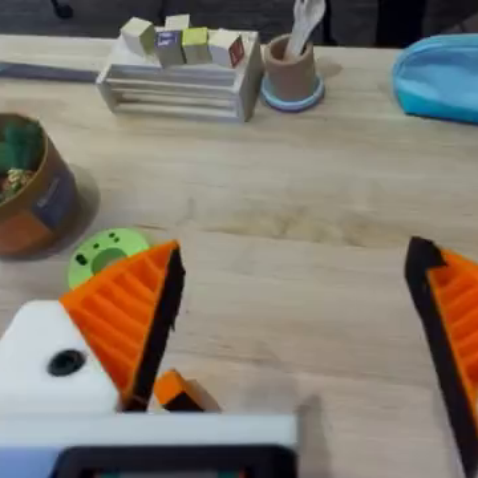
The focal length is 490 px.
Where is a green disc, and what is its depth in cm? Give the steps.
Location: (114, 244)
Edges: (68, 270), (137, 232)
Size in pixels = sqrt((137 - 68)^2 + (270 - 232)^2) = 79 px
Actual size ≈ 7.8 cm
Distance from the camera = focal length * actual size / size in pixels = 490 * 7.8 / 79 = 48.4 cm
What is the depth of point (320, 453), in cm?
40.7
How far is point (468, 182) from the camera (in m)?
0.537
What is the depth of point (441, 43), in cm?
52.4
